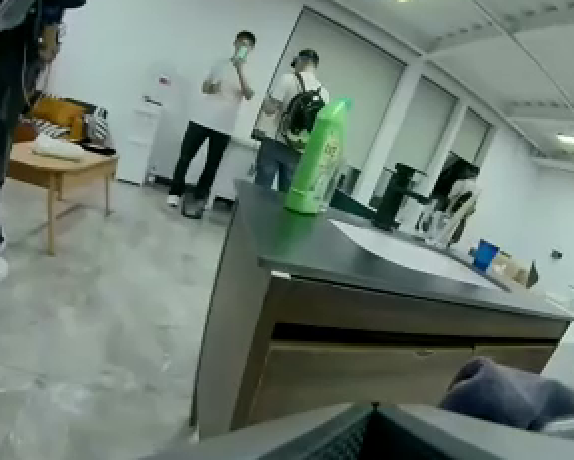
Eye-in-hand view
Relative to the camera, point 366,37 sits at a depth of 3.49 metres.
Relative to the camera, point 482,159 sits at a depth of 4.19 metres.
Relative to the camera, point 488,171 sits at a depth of 4.24 metres.
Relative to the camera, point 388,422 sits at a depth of 0.09 metres.
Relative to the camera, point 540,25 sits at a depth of 1.77 metres.
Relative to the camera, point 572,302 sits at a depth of 2.34 metres.
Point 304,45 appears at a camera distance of 3.46 metres.
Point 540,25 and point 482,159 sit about 2.72 metres from each other.
